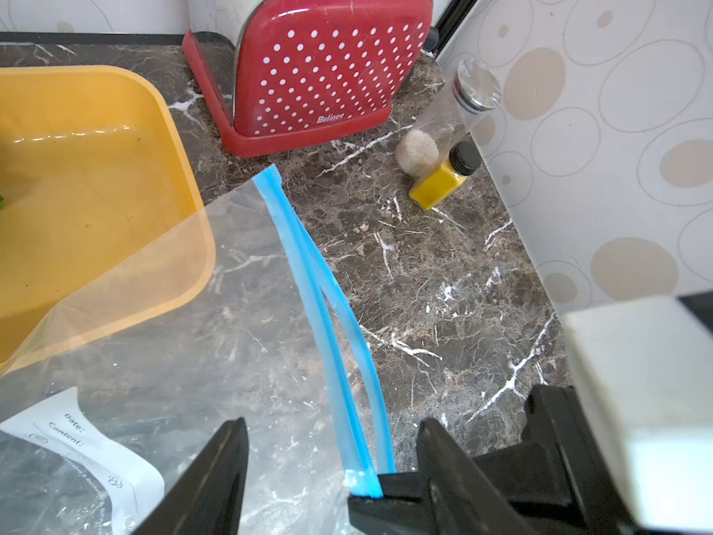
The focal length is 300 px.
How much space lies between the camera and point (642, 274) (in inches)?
20.24

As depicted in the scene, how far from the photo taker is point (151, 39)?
1.281ft

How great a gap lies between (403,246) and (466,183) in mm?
194

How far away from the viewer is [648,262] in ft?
1.651

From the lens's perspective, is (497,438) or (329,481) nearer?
(329,481)

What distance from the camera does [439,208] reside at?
1.703 feet

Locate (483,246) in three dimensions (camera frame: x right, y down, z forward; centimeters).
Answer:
(21.5, -3.4, 53.8)

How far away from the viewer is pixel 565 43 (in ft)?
1.675

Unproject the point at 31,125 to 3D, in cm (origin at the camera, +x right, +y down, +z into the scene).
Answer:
(-34.3, -14.0, 28.3)

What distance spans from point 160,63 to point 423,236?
0.439 m

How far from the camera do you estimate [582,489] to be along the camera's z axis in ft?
0.344

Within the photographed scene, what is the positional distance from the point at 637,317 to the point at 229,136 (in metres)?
0.397

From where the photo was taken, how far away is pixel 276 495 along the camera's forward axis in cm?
31.1

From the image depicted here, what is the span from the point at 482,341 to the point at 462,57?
1.796 ft

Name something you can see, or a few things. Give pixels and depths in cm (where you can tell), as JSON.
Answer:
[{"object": "yellow tray", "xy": [91, 116], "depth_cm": 30.6}, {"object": "clear bag", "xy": [182, 324]}]

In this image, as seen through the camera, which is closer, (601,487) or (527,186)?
(601,487)

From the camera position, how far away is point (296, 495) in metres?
0.319

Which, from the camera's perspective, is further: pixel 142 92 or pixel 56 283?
pixel 142 92
